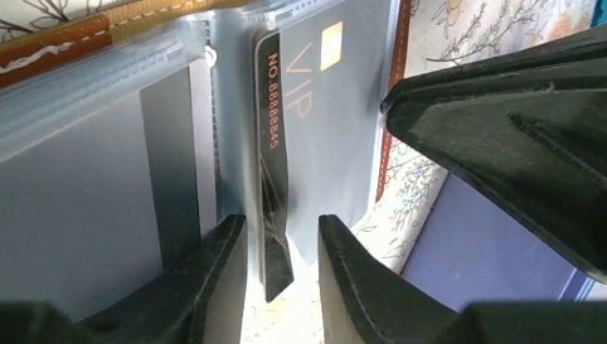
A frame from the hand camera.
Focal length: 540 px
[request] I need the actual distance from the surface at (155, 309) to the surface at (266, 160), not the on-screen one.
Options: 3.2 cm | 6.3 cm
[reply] 6.3 cm
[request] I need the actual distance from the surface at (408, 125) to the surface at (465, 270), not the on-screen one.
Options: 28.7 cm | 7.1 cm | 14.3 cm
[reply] 14.3 cm
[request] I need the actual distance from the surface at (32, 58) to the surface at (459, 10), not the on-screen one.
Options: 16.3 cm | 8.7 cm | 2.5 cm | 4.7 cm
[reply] 16.3 cm
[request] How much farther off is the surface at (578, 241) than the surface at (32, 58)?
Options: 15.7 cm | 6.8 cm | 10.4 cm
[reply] 6.8 cm
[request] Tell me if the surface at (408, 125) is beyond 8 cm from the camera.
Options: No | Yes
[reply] Yes
